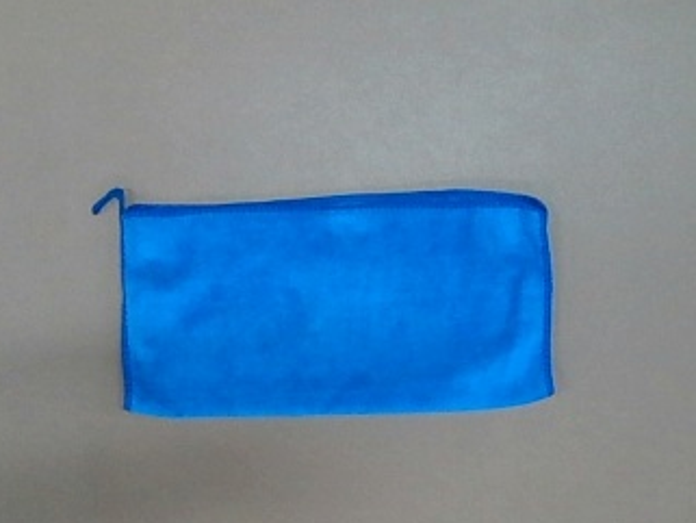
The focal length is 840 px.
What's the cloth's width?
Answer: ~5.9in
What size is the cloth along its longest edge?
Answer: ~11.7in
